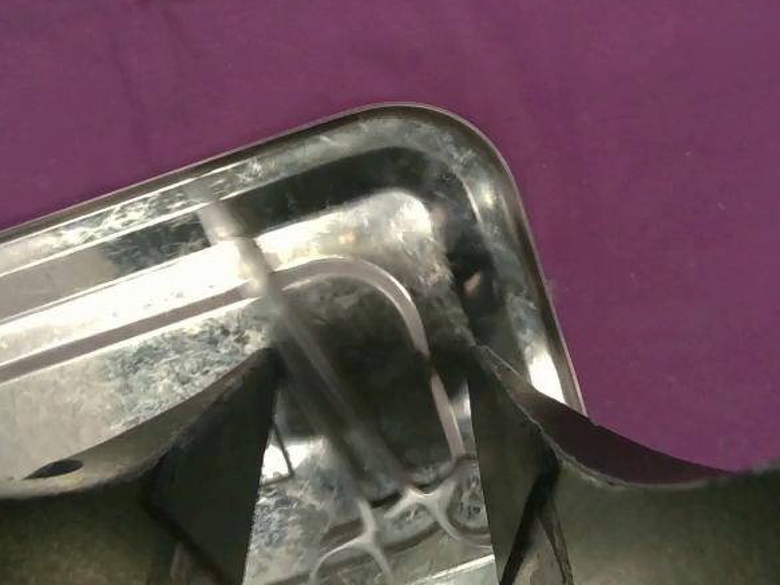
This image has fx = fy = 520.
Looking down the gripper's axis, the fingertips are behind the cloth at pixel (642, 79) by 52 mm.
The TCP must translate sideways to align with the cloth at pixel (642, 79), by 74 mm to the right.
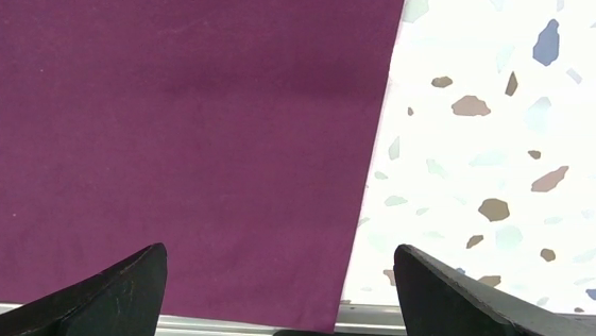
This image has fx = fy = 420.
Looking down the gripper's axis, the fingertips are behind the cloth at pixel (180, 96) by 105 mm.
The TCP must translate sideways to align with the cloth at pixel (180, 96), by 54 mm to the left.
